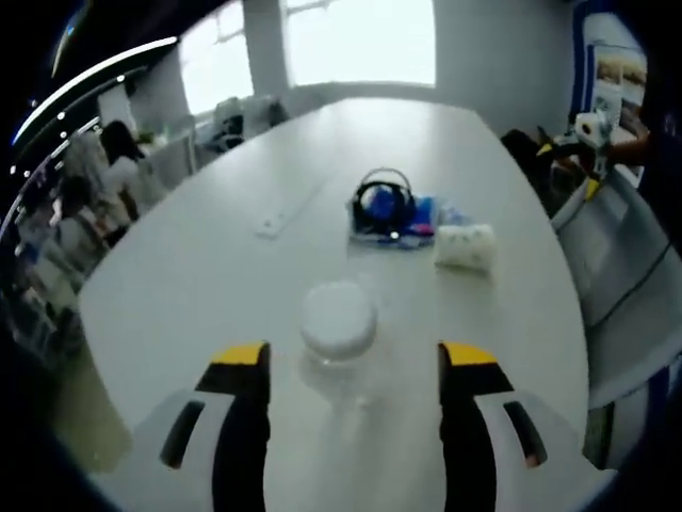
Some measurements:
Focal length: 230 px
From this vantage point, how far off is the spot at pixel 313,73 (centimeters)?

around 204.7 centimeters

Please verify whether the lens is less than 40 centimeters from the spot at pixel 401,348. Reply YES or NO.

YES

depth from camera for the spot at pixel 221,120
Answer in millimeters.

around 2124 millimeters

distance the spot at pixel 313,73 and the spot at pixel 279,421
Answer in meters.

around 2.973 meters

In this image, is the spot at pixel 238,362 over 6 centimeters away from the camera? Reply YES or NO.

YES

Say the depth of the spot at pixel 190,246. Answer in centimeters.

around 39.7 centimeters

